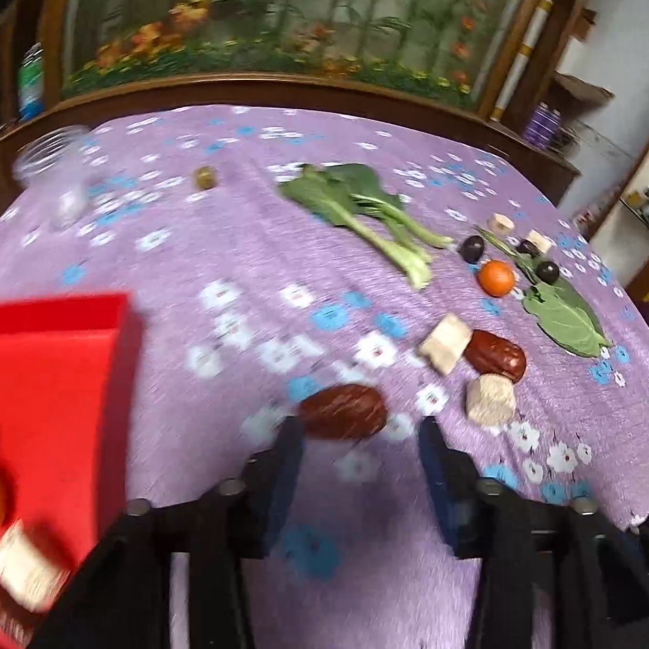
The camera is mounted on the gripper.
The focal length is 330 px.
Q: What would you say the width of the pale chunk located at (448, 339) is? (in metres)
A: 0.022 meters
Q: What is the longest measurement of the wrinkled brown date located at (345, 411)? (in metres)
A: 0.041 meters
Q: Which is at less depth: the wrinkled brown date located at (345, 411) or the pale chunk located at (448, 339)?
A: the wrinkled brown date
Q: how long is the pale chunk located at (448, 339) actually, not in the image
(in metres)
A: 0.033 meters
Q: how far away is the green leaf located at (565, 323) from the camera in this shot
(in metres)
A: 0.273 meters
